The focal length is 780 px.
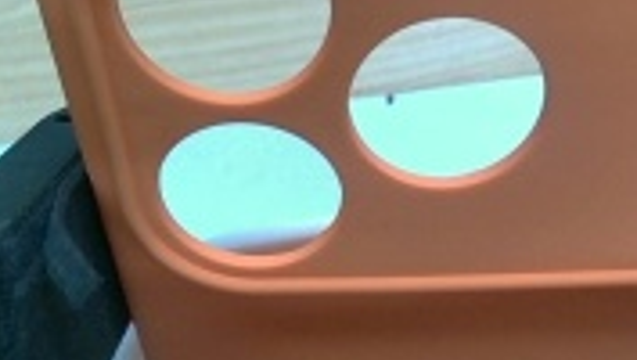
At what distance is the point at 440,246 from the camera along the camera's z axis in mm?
80

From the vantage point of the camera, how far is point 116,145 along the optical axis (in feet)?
0.247

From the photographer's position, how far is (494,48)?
272 mm

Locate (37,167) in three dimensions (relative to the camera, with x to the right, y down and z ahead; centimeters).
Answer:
(-2.8, -0.1, 8.0)

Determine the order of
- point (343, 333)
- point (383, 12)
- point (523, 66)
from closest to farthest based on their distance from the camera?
point (383, 12), point (343, 333), point (523, 66)

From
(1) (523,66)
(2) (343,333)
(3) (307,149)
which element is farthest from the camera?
(1) (523,66)

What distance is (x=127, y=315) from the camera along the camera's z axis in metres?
0.091

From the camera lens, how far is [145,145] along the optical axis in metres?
0.075

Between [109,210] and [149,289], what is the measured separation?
0.034ft

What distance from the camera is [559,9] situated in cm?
6.4

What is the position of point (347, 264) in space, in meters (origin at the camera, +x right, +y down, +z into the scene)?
(0.003, 0.009, 0.082)

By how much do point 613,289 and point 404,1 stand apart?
1.56 inches

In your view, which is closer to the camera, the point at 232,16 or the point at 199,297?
the point at 199,297

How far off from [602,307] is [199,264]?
4.3 cm

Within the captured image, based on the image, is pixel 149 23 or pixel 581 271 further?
pixel 149 23

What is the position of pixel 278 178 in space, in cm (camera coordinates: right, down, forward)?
(-1.1, -0.1, 23.1)

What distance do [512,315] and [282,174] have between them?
0.498 ft

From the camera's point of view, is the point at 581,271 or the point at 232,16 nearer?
the point at 581,271

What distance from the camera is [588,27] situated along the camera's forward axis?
0.065m

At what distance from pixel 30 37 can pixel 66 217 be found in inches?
8.61

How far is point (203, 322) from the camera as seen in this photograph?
0.087 meters

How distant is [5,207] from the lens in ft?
0.241

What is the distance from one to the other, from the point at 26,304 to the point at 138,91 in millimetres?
21
